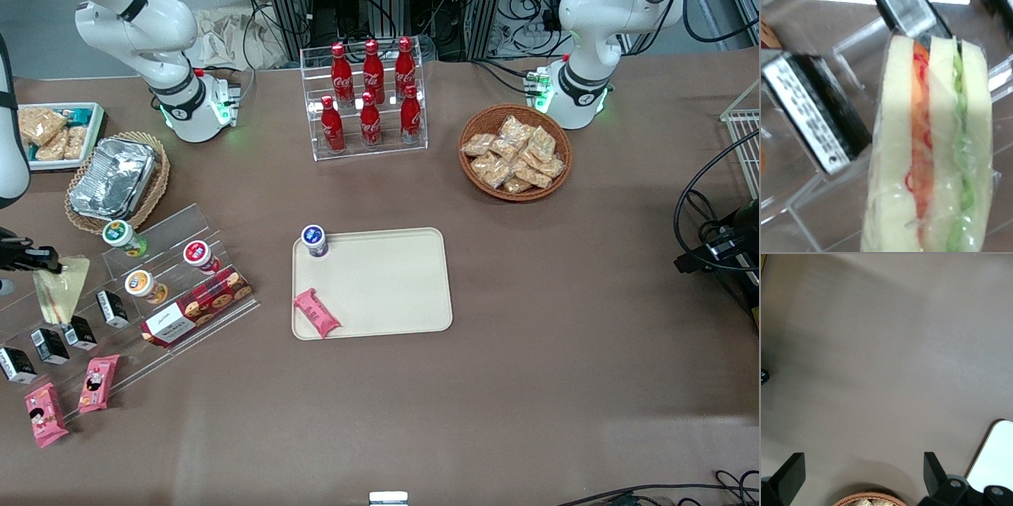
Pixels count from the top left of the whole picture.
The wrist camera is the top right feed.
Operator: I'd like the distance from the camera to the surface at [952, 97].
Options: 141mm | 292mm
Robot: 141mm
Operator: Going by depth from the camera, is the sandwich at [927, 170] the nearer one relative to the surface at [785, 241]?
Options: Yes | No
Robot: Yes
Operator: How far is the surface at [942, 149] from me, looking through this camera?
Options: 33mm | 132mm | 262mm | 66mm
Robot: 132mm
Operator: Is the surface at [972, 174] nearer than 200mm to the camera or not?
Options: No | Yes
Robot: Yes
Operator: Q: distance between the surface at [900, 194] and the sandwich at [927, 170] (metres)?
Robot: 0.013m
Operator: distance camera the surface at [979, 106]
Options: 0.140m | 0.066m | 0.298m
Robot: 0.140m
